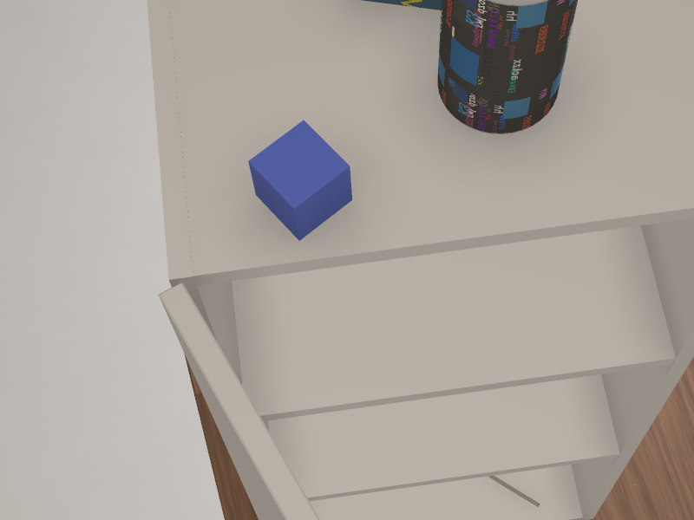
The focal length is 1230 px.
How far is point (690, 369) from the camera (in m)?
1.37
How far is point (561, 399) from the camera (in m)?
1.10
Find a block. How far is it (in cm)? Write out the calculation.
Position in the image: (301, 179)
Edges: (273, 143), (330, 216)
Size in the image = √((330 - 273)² + (216 - 143)²) = 93 px
True size ≈ 4.9 cm
Distance = focal length · true size / size in the image = 1230 · 4.9 / 93 = 64.8 cm
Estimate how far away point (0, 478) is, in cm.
197.5
